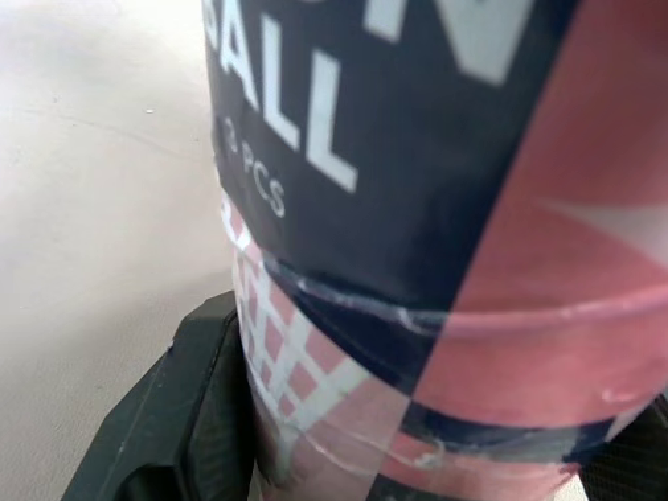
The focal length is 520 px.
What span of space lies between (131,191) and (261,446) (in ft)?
0.260

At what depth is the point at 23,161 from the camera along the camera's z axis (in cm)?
13.0

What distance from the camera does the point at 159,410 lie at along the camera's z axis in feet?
0.209

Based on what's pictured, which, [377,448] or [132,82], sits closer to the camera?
[377,448]

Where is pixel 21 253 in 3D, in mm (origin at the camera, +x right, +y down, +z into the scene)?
(-65, 1, 114)

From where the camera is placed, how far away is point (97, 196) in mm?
126

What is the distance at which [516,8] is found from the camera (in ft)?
0.117

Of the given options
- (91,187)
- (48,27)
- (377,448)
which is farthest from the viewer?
(48,27)

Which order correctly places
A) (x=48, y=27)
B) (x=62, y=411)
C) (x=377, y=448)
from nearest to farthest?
1. (x=377, y=448)
2. (x=62, y=411)
3. (x=48, y=27)

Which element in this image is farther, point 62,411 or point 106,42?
point 106,42

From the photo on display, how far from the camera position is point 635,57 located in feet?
0.117

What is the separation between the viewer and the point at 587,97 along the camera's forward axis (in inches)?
1.47

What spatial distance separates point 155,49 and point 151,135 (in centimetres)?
4.0

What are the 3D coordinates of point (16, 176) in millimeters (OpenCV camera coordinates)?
(-74, -17, 126)

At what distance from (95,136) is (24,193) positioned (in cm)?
2.4

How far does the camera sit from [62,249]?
0.380 feet

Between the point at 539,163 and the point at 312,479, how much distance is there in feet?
0.154

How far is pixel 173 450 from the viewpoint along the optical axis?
0.198 feet

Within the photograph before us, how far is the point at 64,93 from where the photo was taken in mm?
147

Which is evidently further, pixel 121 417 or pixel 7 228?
pixel 7 228

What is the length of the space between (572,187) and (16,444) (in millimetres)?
95

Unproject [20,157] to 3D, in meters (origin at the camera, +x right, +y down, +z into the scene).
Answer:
(-0.075, -0.022, 0.130)

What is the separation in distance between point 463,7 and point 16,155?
0.417 ft
